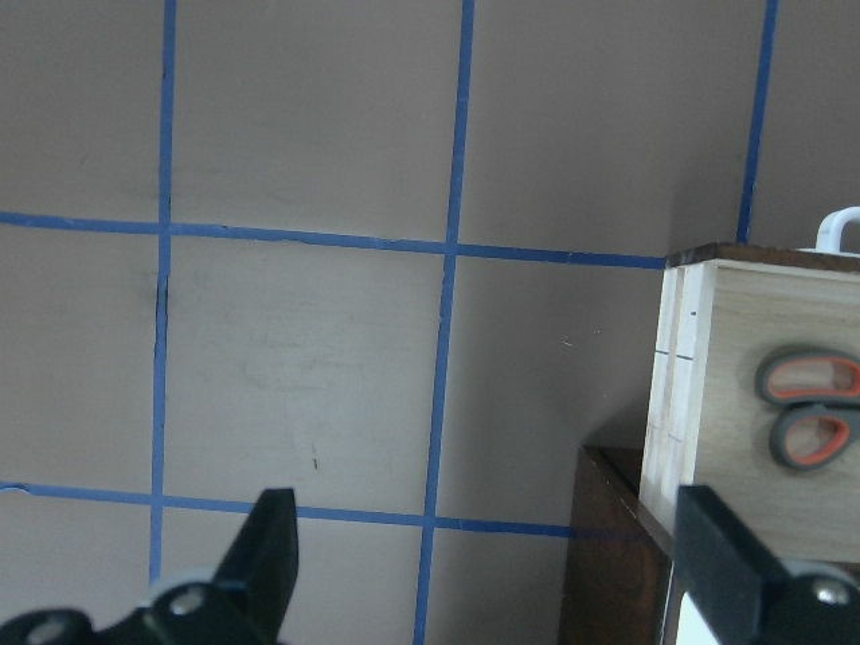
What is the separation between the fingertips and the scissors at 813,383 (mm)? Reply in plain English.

Looks like 333 millimetres.

